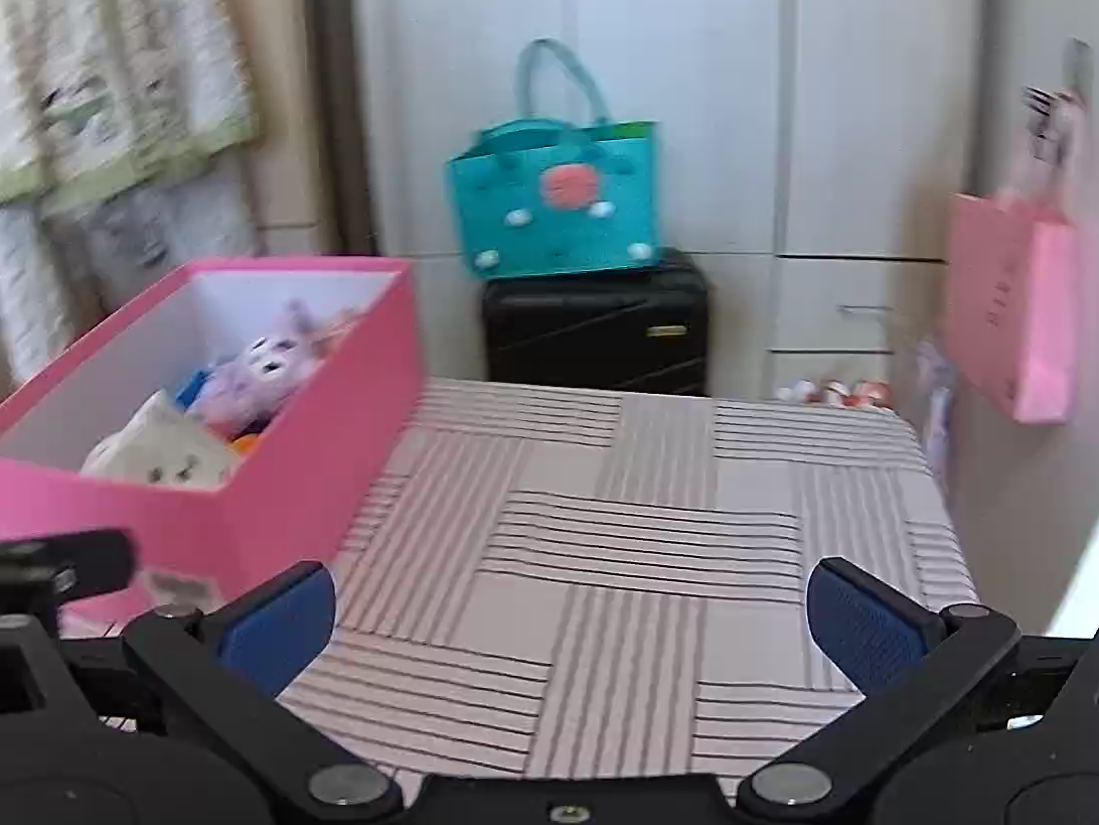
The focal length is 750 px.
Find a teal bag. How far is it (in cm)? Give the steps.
Pixel: (547, 193)
Edge pixels: (449, 161), (654, 153)
Span in pixels = sqrt((654 - 449)**2 + (161 - 153)**2) = 205 px
Actual span ~ 29.2 cm
Depth = focal length * actual span / span in pixels = 750 * 29.2 / 205 = 106.8 cm
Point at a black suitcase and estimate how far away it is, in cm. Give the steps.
Pixel: (626, 330)
Edge pixels: (482, 310), (709, 324)
Span in pixels = sqrt((709 - 482)**2 + (324 - 310)**2) = 227 px
Actual span ~ 33.7 cm
Depth = focal length * actual span / span in pixels = 750 * 33.7 / 227 = 111.3 cm
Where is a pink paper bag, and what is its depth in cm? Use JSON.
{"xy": [1011, 253], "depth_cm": 88.0}
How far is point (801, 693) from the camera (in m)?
0.33
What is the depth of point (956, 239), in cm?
103.7
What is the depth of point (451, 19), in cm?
109.5
